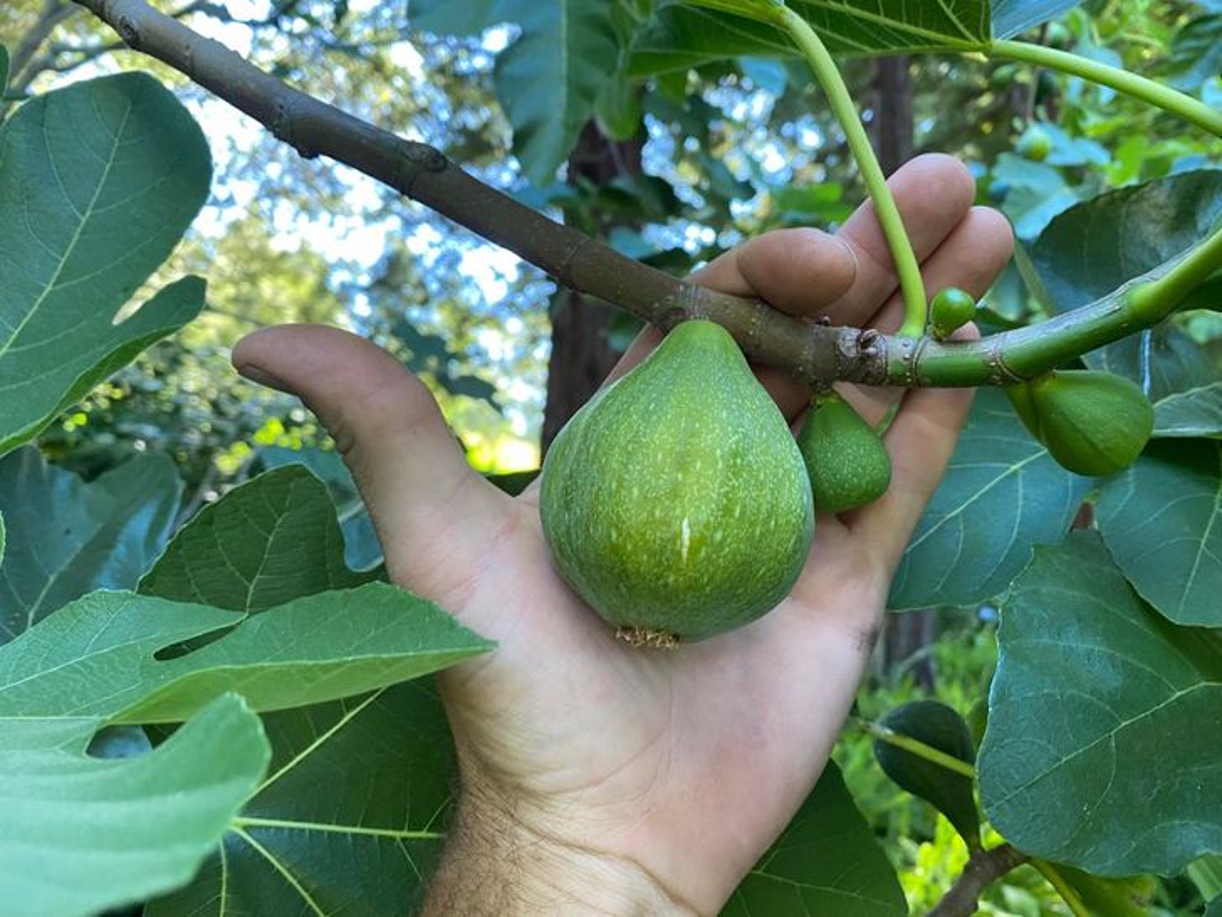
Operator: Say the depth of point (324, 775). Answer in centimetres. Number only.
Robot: 41.5
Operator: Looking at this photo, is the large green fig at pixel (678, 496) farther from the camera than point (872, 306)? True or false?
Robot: False.
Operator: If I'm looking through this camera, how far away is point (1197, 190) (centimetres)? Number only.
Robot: 46.3
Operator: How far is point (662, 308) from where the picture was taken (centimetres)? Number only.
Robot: 40.4
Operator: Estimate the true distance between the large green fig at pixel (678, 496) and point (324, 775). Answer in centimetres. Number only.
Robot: 12.6
